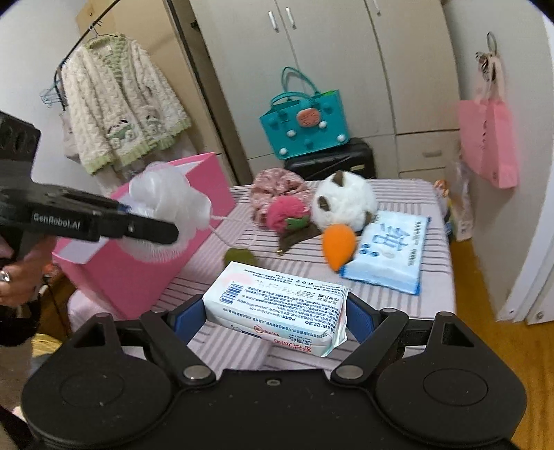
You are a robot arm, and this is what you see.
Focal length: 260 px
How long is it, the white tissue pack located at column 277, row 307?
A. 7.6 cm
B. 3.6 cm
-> A
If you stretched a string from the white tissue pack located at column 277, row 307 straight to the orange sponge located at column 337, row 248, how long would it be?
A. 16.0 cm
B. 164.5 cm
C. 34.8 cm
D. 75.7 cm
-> A
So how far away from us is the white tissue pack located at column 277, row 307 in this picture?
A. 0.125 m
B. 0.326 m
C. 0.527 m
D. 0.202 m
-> A
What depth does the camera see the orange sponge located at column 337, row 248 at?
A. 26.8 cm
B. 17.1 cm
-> A
